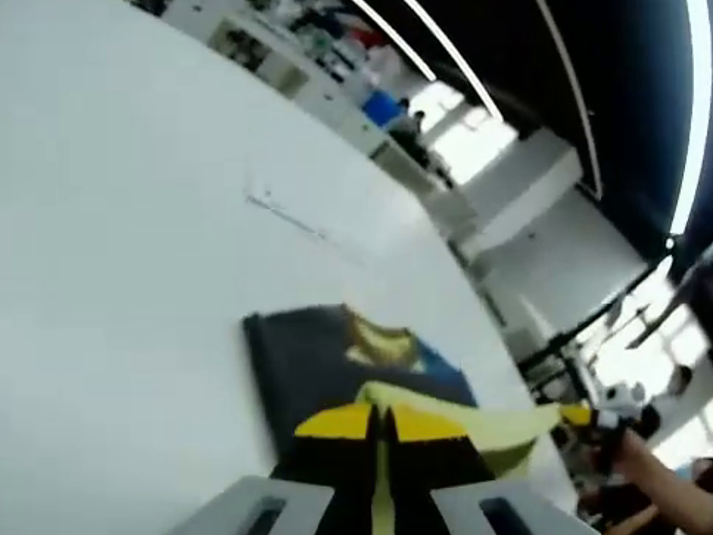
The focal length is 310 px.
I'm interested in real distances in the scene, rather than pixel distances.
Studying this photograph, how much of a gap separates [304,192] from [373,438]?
16.95 inches

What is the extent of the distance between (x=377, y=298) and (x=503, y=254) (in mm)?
4850

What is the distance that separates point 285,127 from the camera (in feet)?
2.05

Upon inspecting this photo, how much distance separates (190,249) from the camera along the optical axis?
0.780 feet

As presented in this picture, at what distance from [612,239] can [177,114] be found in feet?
16.97

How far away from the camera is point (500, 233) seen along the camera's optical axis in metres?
4.15

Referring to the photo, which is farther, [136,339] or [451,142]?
[451,142]

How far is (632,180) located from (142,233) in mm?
4553

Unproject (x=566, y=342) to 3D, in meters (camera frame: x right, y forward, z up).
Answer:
(0.664, 0.815, -0.240)

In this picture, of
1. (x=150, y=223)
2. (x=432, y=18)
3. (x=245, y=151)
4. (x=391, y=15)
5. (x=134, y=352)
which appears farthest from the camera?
(x=391, y=15)

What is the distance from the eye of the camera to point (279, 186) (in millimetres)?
427

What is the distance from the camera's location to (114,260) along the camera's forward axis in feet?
0.57

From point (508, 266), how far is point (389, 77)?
14.741ft

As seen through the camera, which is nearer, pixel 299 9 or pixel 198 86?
pixel 198 86

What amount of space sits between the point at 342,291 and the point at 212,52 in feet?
2.60

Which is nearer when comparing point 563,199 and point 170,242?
point 170,242

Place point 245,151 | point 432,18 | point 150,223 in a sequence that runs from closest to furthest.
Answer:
point 150,223
point 245,151
point 432,18

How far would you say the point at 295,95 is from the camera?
192.8 cm

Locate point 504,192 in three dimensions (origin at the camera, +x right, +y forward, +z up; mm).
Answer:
(2058, 3959, 1066)

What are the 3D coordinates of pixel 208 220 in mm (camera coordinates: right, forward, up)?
(-143, 276, 45)

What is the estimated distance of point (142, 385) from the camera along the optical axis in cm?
14.1

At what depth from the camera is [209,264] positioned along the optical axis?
0.24 metres

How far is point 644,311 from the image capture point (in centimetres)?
130.9
